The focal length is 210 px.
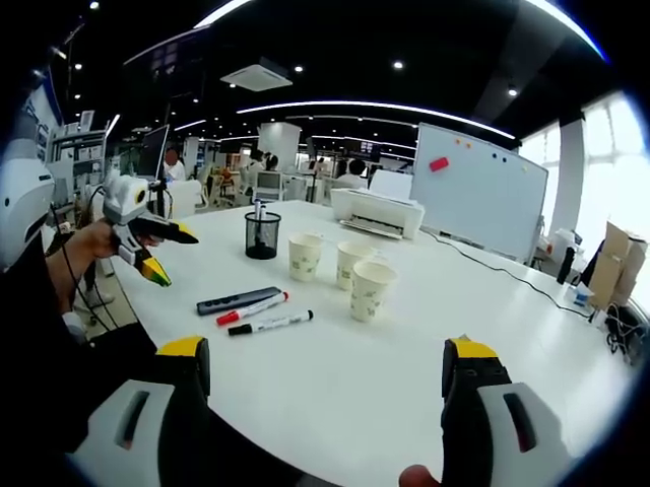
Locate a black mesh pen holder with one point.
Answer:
(262, 235)

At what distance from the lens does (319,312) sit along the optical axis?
0.34 meters

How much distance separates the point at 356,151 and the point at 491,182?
2.57 m

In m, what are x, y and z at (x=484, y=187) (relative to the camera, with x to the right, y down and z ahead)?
(0.899, -0.335, 0.928)

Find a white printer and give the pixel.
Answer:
(379, 211)

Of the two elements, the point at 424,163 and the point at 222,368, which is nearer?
the point at 222,368

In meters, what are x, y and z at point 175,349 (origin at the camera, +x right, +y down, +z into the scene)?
(-0.075, 0.051, 0.076)

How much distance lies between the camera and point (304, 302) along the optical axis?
1.193 feet

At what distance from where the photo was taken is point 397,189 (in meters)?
1.10

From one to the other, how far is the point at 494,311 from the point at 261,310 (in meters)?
0.52

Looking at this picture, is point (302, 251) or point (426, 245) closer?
point (302, 251)

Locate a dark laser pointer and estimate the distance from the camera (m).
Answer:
(239,300), 0.317 m

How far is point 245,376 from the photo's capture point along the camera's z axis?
0.20 meters

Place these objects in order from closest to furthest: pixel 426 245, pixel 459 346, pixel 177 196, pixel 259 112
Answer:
pixel 459 346
pixel 426 245
pixel 177 196
pixel 259 112

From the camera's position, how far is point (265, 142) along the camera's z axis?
4.74 metres

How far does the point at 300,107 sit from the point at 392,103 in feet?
7.88

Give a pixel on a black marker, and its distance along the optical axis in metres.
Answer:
(272, 323), 0.287 metres

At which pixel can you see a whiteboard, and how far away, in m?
(477, 192), 0.955 m

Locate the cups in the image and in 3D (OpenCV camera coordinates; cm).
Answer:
[305, 257], at (-4.1, 2.1, 40.9)

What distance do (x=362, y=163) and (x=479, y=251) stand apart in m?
2.19

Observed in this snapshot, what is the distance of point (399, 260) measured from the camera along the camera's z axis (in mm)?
634

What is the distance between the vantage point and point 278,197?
333.2 centimetres

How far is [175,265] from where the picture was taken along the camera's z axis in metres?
0.39
